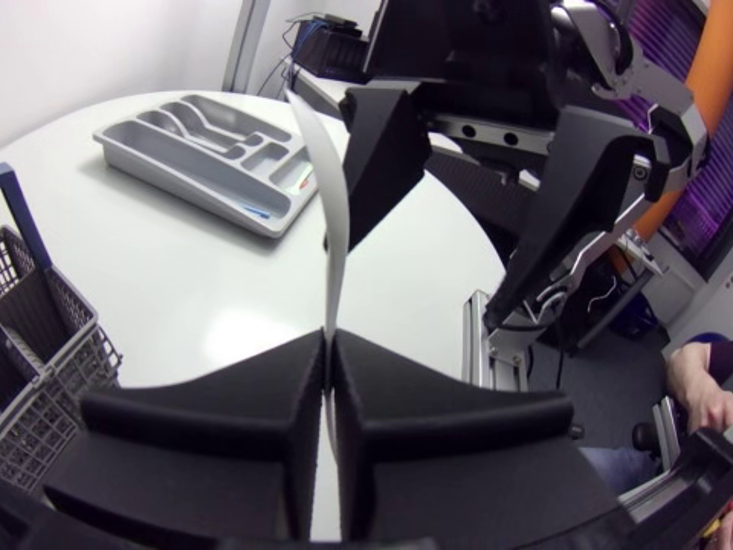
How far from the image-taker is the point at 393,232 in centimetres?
58.1

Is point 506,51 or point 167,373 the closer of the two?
point 506,51

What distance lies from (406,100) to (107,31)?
830 mm

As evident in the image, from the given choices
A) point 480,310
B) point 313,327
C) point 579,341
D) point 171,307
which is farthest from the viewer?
point 579,341

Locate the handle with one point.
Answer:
[330, 199]

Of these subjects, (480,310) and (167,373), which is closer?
(167,373)

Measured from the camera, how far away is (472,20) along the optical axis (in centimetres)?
11.3

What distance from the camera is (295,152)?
1.892 ft

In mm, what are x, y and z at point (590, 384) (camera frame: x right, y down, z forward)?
(1249, 618, 1561)

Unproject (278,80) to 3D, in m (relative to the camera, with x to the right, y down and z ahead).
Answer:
(-0.383, -0.883, 1.357)

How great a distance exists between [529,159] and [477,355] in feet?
1.029

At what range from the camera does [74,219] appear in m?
0.334

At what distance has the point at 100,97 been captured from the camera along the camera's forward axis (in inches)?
22.42

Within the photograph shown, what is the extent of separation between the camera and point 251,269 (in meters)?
0.408

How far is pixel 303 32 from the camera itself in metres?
1.131

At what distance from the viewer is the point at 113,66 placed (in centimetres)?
55.8

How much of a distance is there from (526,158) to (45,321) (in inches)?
13.53

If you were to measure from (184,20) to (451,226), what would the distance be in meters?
0.935
